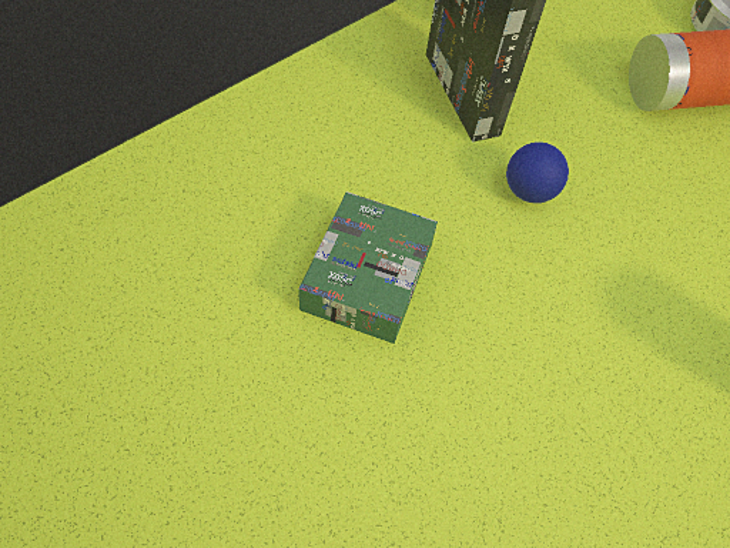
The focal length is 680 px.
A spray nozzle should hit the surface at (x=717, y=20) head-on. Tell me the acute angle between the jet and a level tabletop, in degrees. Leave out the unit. 1
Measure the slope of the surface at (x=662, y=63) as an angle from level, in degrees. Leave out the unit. 89
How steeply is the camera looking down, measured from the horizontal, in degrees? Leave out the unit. 58
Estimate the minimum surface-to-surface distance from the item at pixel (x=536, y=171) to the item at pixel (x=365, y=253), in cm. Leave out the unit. 6.4
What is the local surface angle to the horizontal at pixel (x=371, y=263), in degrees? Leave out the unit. 0
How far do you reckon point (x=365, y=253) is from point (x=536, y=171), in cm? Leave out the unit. 12.3
